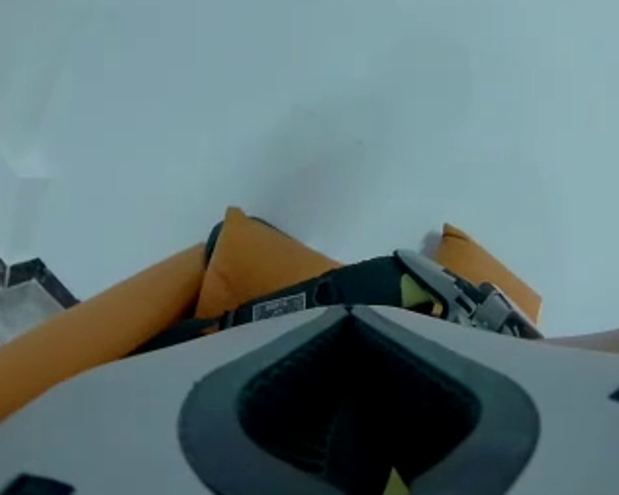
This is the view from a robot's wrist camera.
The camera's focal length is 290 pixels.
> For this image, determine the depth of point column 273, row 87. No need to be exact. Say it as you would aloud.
sixty-three centimetres
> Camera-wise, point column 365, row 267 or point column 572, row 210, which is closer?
point column 365, row 267
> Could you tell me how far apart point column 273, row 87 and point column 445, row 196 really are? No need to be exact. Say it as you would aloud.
forty-nine centimetres
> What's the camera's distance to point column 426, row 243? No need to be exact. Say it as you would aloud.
sixty-eight centimetres
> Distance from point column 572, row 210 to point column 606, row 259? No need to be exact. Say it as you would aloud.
twenty-two centimetres
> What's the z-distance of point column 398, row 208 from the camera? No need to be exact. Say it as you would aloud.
sixty-seven centimetres
